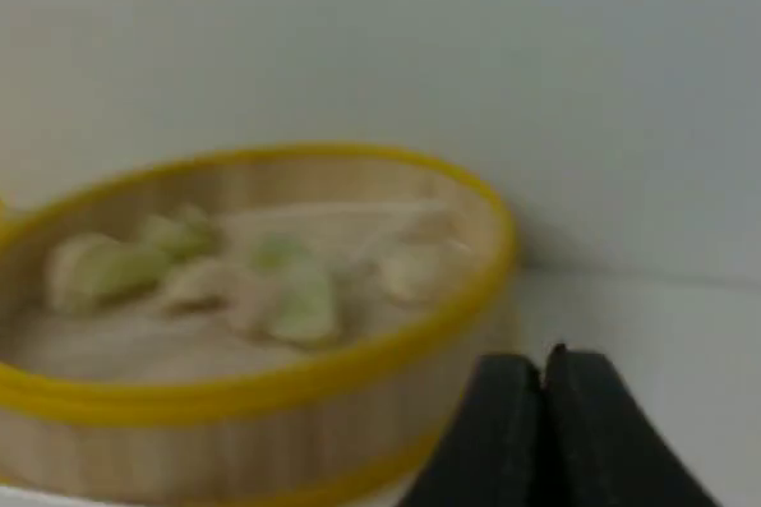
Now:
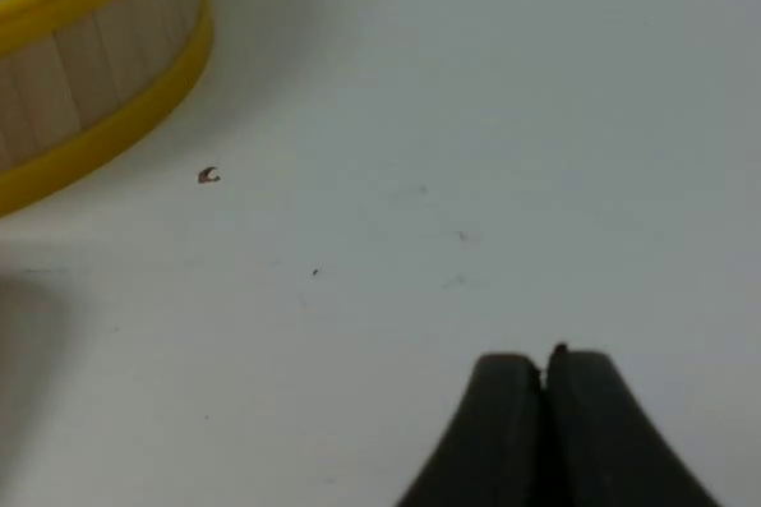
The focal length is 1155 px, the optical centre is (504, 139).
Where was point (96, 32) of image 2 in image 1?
[426, 373]
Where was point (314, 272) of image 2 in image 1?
out of view
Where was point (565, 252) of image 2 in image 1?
out of view
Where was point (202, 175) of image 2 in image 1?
out of view
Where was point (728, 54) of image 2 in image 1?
out of view
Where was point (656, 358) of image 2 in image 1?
out of view
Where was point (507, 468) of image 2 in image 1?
on the gripper
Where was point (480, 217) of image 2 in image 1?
out of view
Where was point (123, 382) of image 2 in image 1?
out of view
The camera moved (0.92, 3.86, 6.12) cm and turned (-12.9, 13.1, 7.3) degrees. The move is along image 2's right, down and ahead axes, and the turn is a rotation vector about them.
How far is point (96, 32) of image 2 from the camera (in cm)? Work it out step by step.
In image 1: (426, 373)
Lens distortion: small
Corrected for the turn = (426, 373) rotated by (12.9, -13.1, -7.3) degrees = (171, 139)
Shift in y = 139 - 32 = 107 px
Pixels from centre = 139 - 139 = 0 px
Depth = (focal length · move down - pixels from centre · move ahead) / shift = (1155 · 3.86 - 0 · 6.12) / 107 = (4458.3 - 0) / 107 = 4458.3 / 107 = 41.7 cm
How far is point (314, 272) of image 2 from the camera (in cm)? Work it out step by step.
In image 1: out of view, so can't triangulate
Estimated depth ≈ 38.0 cm
